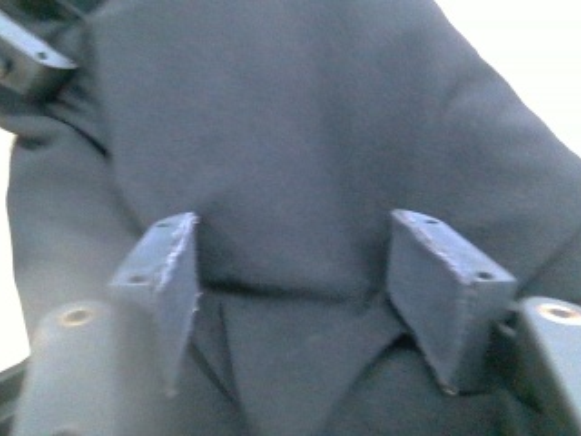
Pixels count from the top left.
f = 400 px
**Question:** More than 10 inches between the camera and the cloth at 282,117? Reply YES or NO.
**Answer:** NO

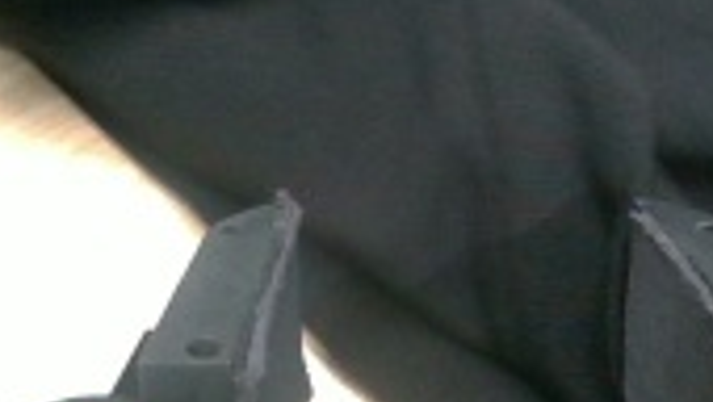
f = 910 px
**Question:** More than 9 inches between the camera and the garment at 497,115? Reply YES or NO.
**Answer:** NO

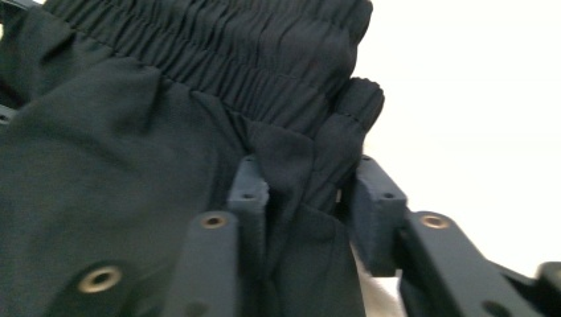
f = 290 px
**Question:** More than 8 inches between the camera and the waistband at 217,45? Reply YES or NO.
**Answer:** NO

